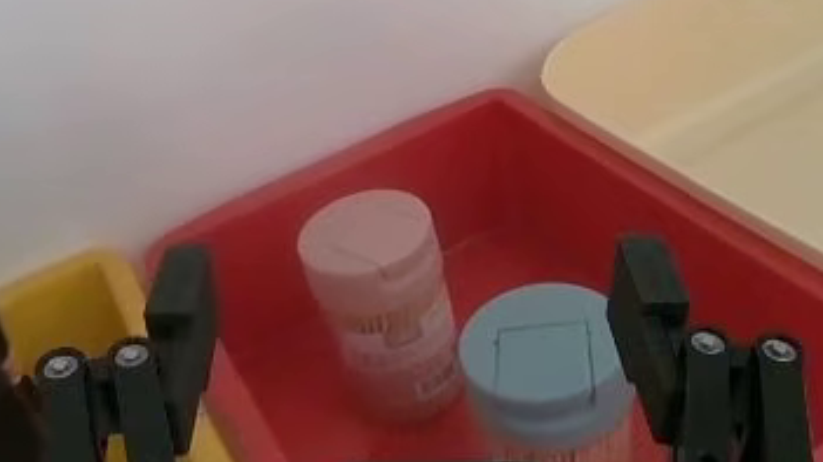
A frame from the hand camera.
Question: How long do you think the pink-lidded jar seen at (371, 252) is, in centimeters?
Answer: about 9.1 centimeters

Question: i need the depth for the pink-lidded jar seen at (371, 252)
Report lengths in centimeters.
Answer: about 32.8 centimeters

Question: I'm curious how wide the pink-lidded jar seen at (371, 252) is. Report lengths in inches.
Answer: about 1.7 inches

